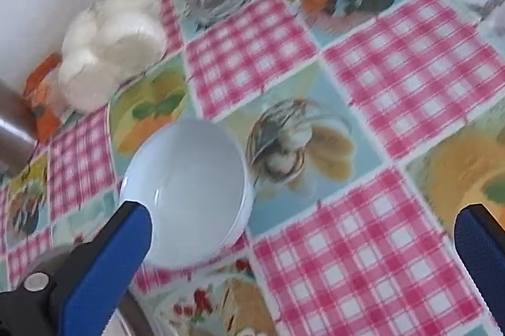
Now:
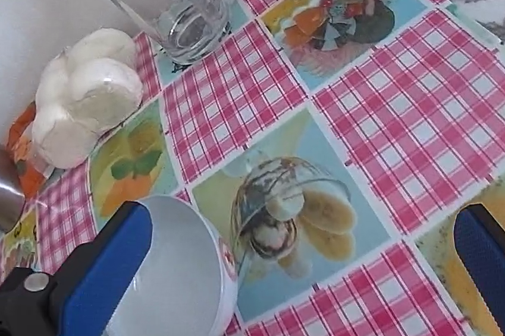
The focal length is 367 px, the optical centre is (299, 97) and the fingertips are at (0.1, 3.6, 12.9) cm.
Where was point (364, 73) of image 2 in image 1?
[367, 36]
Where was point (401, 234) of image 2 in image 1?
[392, 161]
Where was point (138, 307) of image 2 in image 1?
[157, 222]
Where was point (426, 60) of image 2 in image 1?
[419, 29]
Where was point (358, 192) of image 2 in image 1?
[358, 127]
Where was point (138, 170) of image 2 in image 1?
[159, 111]
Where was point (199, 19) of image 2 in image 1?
out of view
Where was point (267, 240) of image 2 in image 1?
[278, 166]
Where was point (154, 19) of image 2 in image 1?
out of view
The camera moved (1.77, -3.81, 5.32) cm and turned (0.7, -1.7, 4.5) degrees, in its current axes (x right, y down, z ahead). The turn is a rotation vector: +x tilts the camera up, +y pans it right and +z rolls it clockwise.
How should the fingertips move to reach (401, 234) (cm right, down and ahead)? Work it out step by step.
Same point in image 1: (392, 161)
Lens distortion: too large to triangulate
Depth: about 20.2 cm
Right of the camera: about 6.1 cm
Down from the camera: about 8.2 cm
Offset = (right, down, depth) - fingertips = (6.1, 8.2, 20.2) - (0.1, 3.6, 12.9) = (6.0, 4.6, 7.3) cm
Between the fingers? no
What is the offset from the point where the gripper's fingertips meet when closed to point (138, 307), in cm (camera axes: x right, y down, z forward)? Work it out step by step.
Same point in image 1: (157, 222)
Lens distortion: too large to triangulate
Depth: about 21.0 cm
Right of the camera: about -11.4 cm
Down from the camera: about 14.9 cm
Offset = (right, down, depth) - fingertips = (-11.4, 14.9, 21.0) - (0.1, 3.6, 12.9) = (-11.5, 11.3, 8.1) cm
Between the fingers? no
